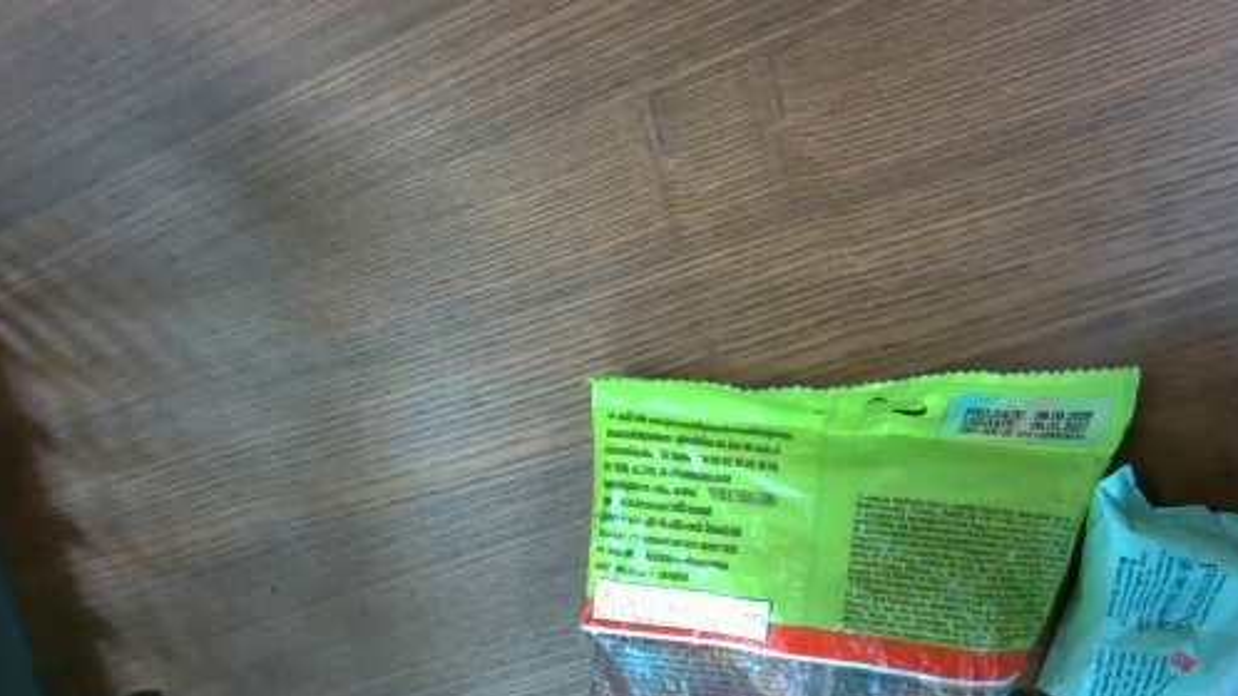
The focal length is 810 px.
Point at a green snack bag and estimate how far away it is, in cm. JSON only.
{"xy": [834, 535], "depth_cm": 22.0}
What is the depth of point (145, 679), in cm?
28.9
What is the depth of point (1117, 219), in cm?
22.7
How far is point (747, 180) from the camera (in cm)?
24.0
